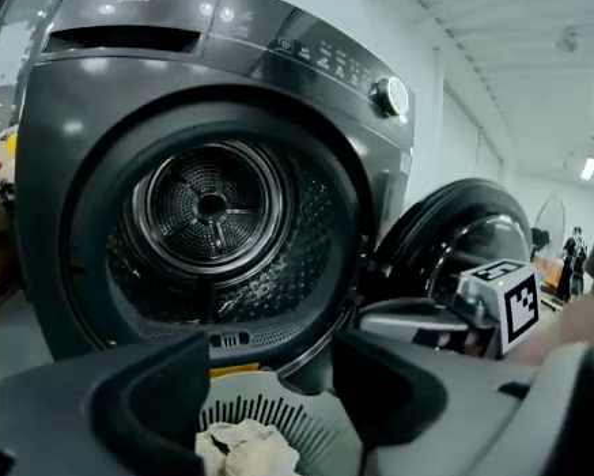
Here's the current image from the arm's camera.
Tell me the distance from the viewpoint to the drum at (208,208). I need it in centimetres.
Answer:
about 65cm
